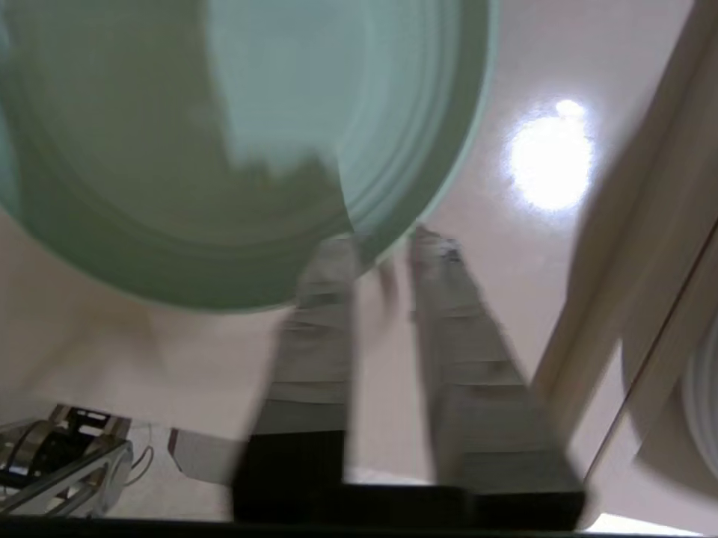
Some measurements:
Between pixel (x=556, y=339) and pixel (x=191, y=400), what's the distance (m)? Format: JSON
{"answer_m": 0.171}
Estimate depth: pixel (x=575, y=416). In m, please. Format: JSON
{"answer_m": 0.204}
Which is the more distant of pixel (x=507, y=205) and pixel (x=660, y=474)? Format: JSON
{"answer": "pixel (x=660, y=474)"}
